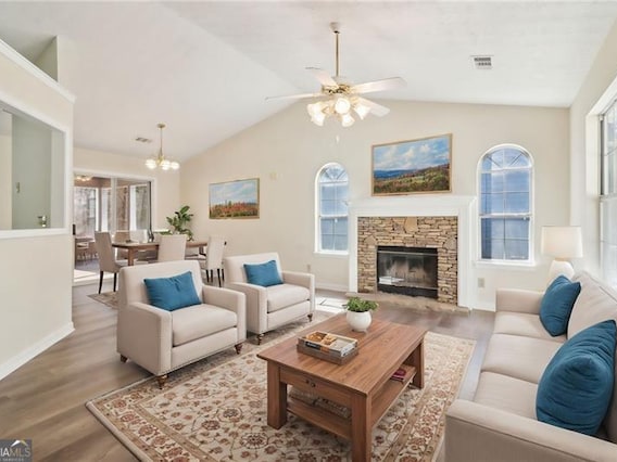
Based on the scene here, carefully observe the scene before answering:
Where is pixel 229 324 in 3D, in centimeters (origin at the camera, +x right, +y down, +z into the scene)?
(-72, 86, 301)

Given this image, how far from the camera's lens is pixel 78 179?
29.5 ft

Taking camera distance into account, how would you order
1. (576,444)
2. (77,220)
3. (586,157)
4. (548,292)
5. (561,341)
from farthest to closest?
(77,220), (586,157), (548,292), (561,341), (576,444)

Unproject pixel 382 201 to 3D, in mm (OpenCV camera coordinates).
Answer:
(1202, -481, 5265)

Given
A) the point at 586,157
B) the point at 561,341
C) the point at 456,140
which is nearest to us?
the point at 561,341

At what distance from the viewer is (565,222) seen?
4.15 meters

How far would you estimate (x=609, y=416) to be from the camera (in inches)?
49.4

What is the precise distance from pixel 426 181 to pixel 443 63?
1.93 meters

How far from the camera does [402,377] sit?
228cm

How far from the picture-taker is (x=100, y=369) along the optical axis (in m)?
2.82

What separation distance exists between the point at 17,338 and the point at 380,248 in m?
4.57

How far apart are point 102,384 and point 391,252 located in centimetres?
412

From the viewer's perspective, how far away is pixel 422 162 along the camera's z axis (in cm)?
506

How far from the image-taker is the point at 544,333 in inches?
94.3

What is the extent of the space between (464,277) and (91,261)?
31.4ft

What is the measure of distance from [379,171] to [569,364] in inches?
177

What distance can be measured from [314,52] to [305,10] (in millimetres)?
954

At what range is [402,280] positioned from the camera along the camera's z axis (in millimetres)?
5316

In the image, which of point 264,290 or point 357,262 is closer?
point 264,290

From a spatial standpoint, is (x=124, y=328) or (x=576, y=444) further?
(x=124, y=328)

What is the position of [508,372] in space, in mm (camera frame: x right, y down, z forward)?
(1133, 801, 1838)

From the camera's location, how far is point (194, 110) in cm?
588

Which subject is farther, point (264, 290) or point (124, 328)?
point (264, 290)
